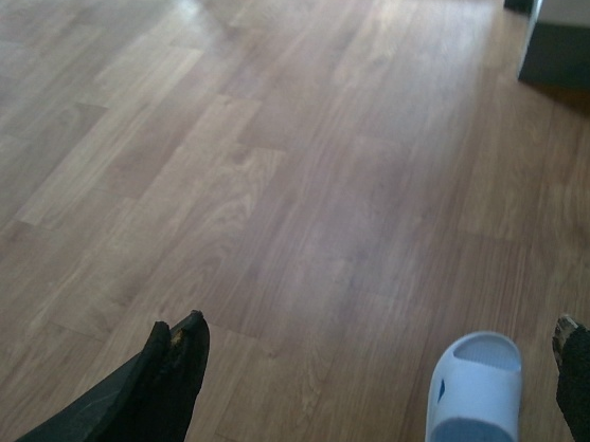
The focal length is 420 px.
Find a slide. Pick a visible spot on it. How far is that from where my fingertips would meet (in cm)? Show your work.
Where the fingertips would meet: at (375, 326), depth ~ 10.2 cm
Slide: at (477, 406), depth ~ 39.8 cm
Ahead = object depth - fingertip depth = 39.8 - 10.2 = 29.6 cm
Right of the fingertips ~ 12.2 cm
Down from the fingertips ~ 13.9 cm
Distance = sqrt(ahead**2 + right**2 + down**2) = sqrt(29.6**2 + 12.2**2 + 13.9**2) = 34.9 cm
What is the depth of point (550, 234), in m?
0.566
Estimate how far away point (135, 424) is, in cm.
6.9
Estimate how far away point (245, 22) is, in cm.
92.7
